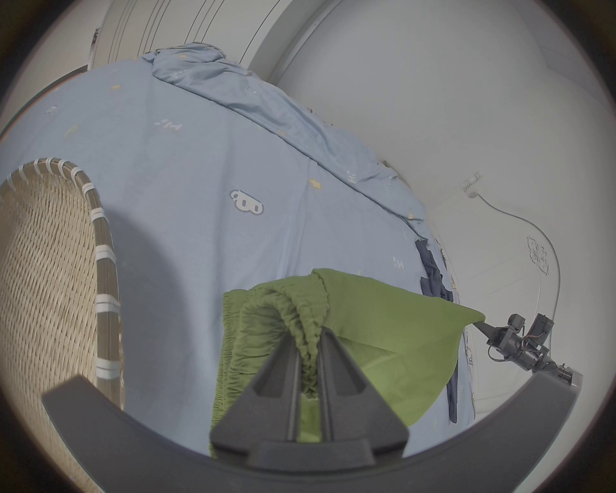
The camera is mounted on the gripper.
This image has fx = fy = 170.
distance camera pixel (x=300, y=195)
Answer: 306 millimeters
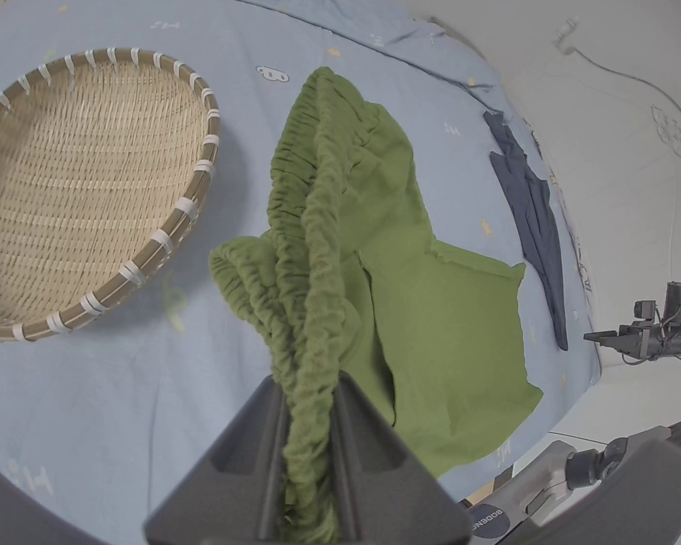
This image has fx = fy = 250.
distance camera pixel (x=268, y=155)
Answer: 259 millimeters
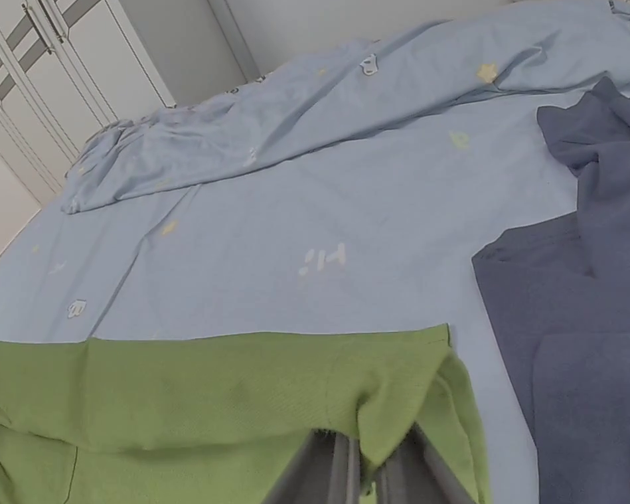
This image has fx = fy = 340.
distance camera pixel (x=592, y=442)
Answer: 137 millimeters
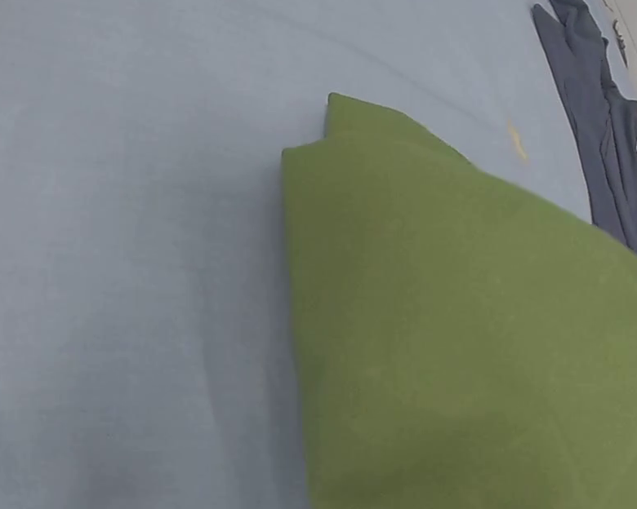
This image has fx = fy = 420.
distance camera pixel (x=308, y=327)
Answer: 123 millimeters
